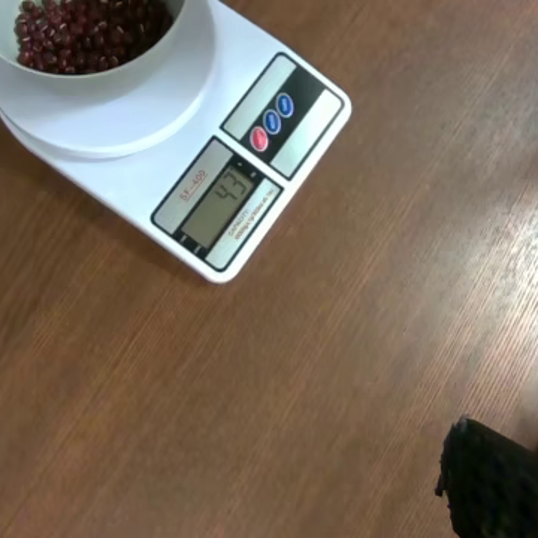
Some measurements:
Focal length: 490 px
Relative to the gripper, the scale at (192,150) is on the left.
The scale at (192,150) lies ahead of the gripper tips, along the gripper axis, by 23.0 centimeters.
In the gripper frame, the vertical correction needed to align with the scale at (192,150) is 0.7 centimeters up.
